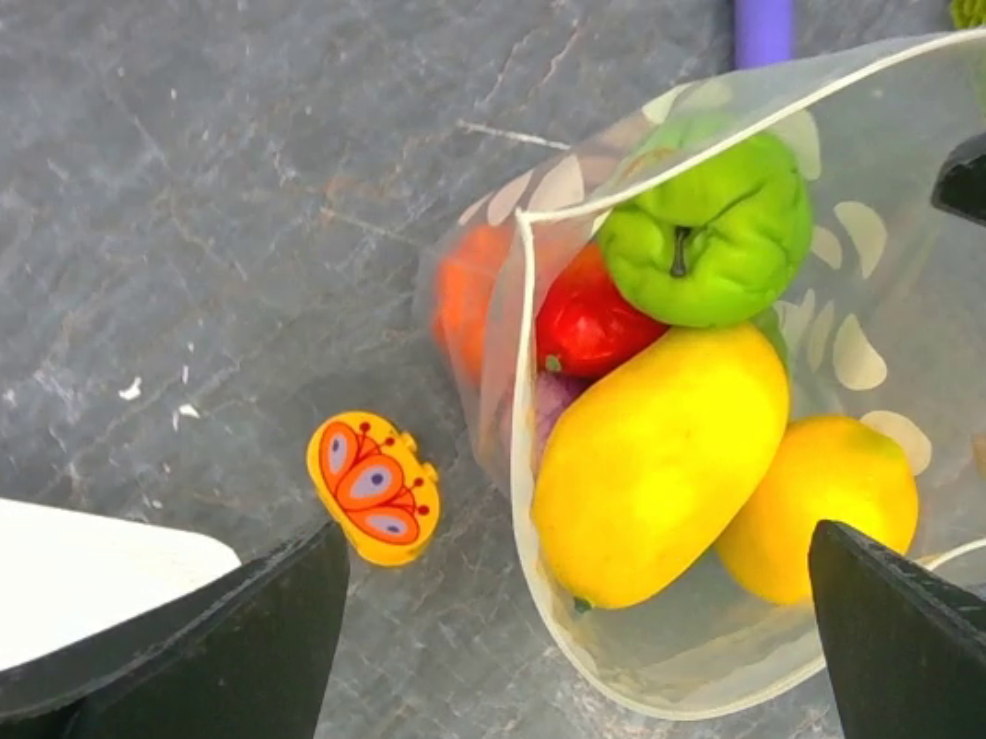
aligned with the yellow mango at pixel x=653, y=463 within 3 cm? Answer: no
How far are the fingers' ends from the red chili at pixel x=592, y=323? Answer: 14.0 cm
Pick whichever of the zip-top bag at pixel x=975, y=369 and the green pepper at pixel x=706, y=229 is closer to the fingertips. Answer: the green pepper
Report the distance the yellow mango at pixel x=653, y=463 lies ahead of the fingertips along the gripper's heading. Answer: 6.7 cm
